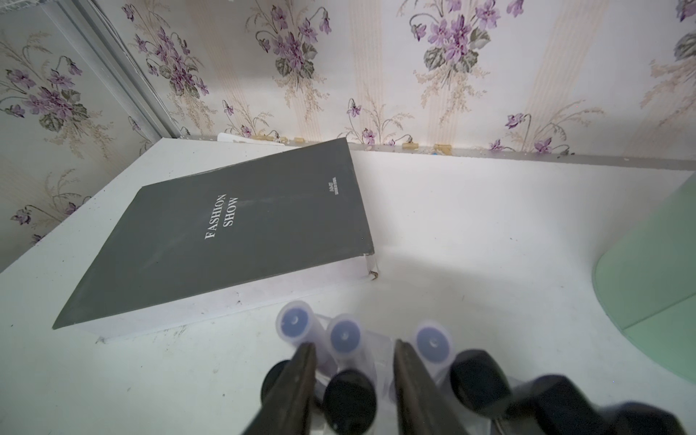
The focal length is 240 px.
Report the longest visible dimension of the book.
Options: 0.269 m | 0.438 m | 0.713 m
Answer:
0.269 m
